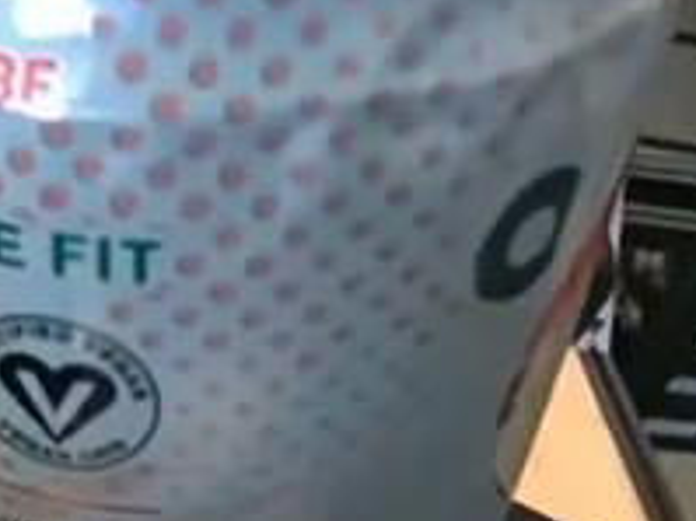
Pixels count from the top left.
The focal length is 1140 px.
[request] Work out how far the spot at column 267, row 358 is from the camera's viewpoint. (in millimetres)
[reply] Maybe 62 mm.
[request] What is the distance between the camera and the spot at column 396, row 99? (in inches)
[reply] Its depth is about 2.1 in.
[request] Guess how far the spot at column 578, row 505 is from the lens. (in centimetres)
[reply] The depth is 61.7 cm.
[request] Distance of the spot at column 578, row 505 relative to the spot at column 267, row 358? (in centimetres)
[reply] Around 58.0 cm.
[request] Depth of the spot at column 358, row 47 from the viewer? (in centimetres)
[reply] Its depth is about 5.3 cm.
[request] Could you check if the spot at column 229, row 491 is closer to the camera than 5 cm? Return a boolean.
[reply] False
